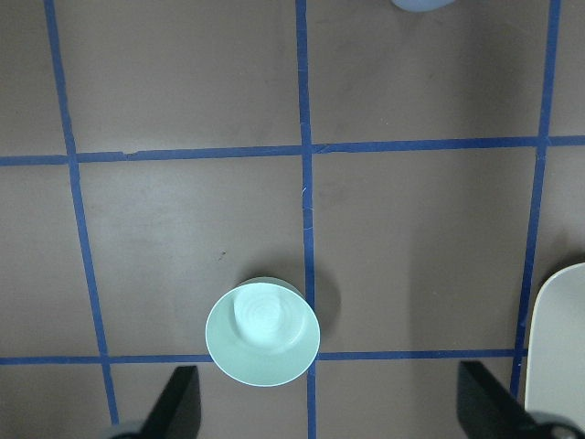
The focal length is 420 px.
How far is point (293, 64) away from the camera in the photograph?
1.345 feet

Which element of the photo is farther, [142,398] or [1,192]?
[142,398]

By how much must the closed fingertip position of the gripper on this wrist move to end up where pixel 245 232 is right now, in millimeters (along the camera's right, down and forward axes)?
(-64, -45, 294)

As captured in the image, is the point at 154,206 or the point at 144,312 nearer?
the point at 154,206

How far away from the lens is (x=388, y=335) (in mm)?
479

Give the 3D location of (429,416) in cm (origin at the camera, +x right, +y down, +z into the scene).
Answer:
(16.2, 23.3, 50.5)

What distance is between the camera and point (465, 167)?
16.93 inches

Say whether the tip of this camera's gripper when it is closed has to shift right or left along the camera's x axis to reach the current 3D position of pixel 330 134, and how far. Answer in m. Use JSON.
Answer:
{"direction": "right", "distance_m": 0.025}

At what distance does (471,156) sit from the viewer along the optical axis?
0.427 meters

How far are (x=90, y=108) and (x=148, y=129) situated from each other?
0.202 ft

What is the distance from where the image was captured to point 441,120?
419 mm

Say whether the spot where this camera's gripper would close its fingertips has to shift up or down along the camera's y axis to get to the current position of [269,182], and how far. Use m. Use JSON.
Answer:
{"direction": "up", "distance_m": 0.098}

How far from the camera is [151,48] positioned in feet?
1.346

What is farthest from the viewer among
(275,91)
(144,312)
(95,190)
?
(144,312)

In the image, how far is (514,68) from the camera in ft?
1.330

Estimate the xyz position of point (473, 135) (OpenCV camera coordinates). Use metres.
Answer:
(0.179, -0.085, 0.422)

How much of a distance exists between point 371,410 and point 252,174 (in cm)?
31.2

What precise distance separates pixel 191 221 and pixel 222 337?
0.425 feet

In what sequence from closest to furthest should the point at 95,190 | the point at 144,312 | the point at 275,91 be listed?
the point at 275,91 → the point at 95,190 → the point at 144,312

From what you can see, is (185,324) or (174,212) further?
(185,324)

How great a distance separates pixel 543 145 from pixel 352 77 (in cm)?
20.3

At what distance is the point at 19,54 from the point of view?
1.366 ft

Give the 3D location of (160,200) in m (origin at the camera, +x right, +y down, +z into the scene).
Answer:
(-0.141, -0.021, 0.448)

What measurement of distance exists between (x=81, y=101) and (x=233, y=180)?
170mm

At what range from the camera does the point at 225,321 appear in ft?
1.524

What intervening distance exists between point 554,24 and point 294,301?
1.215 feet

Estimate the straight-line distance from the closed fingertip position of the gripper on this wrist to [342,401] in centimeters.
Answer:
38.0
